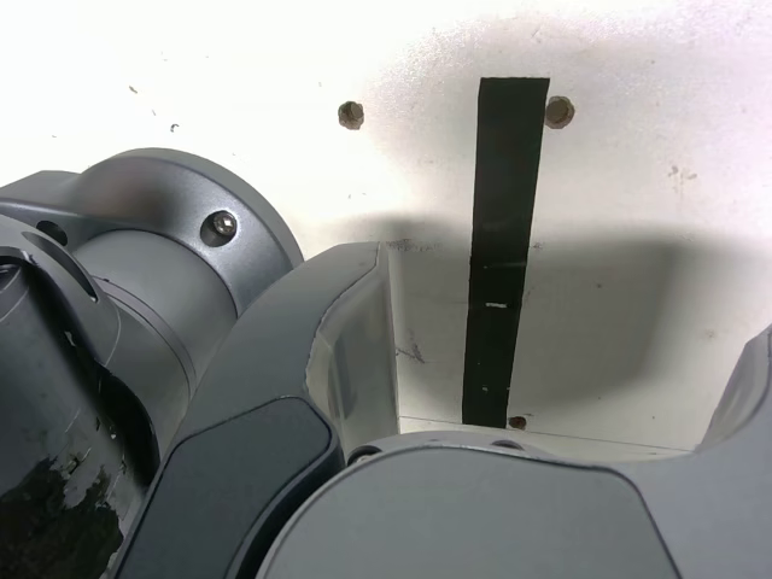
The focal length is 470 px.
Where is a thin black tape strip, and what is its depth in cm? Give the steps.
Pixel: (501, 241)
Edge pixels: (472, 247), (527, 254)
Size in the image = √((527 - 472)² + (254 - 247)²) = 55 px
Real size ≈ 2.0 cm
Depth = focal length · real size / size in the image = 470 · 2.0 / 55 = 17.1 cm
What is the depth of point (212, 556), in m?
0.057
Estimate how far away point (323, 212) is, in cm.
17.4
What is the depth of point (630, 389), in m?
0.192
